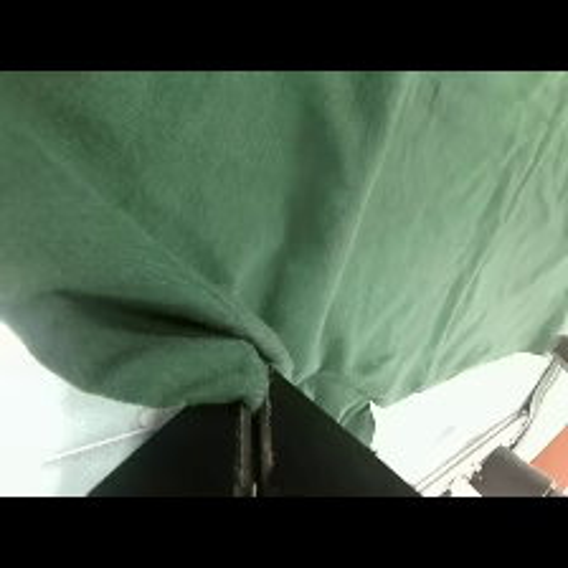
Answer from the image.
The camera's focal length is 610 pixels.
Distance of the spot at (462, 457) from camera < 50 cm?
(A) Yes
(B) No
B
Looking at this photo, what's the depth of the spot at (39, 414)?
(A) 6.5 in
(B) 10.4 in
A
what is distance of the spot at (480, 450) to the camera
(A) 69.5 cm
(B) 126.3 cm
A
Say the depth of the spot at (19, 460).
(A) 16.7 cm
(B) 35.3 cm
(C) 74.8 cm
A
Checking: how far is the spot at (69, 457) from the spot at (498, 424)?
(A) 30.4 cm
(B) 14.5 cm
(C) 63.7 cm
C
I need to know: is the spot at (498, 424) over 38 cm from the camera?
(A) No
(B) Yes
B
